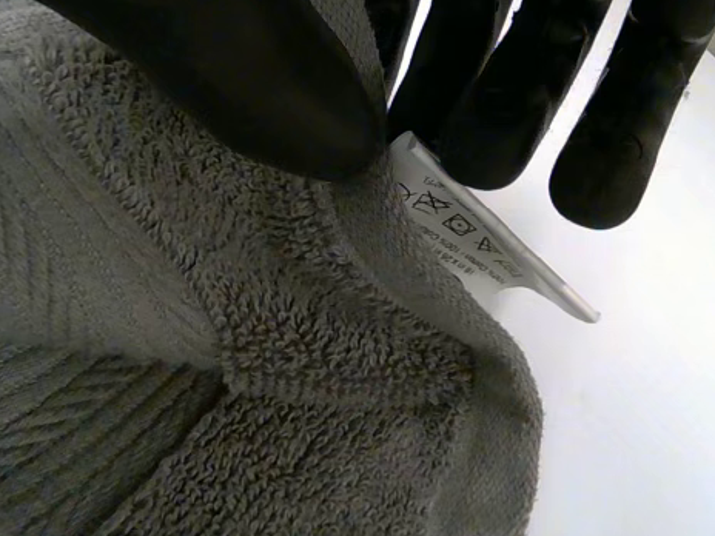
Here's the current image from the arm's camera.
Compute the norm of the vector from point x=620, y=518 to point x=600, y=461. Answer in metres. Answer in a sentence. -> The segment joining point x=620, y=518 and point x=600, y=461 has a length of 0.016 m.
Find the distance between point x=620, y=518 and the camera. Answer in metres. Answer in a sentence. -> Point x=620, y=518 lies at roughly 0.173 m from the camera.
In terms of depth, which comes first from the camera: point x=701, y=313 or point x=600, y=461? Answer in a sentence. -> Of point x=701, y=313 and point x=600, y=461, nearest the camera position is point x=600, y=461.
